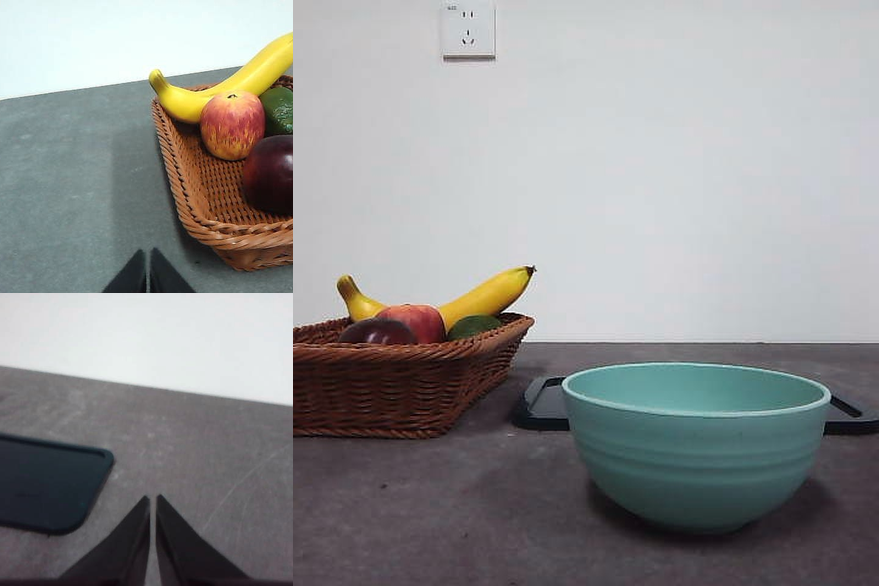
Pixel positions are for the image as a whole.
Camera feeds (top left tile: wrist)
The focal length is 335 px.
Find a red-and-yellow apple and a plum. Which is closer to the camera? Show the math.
Red-and-yellow apple: at (232, 124), depth ≈ 34.1 cm
Plum: at (282, 172), depth ≈ 26.7 cm
Comparison: 26.7 < 34.1
Closer: plum
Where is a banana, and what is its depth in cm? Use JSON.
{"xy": [232, 78], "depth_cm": 41.3}
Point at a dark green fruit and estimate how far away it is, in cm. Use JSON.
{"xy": [283, 111], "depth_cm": 36.7}
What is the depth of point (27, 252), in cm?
30.2
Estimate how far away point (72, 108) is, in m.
0.608
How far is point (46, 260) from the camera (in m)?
0.291
